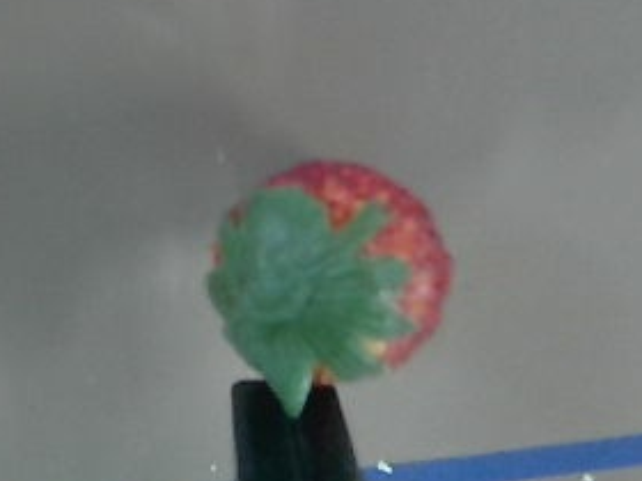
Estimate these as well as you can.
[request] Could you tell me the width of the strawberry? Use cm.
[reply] 3.2cm.
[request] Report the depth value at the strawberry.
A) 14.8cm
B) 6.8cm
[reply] A)
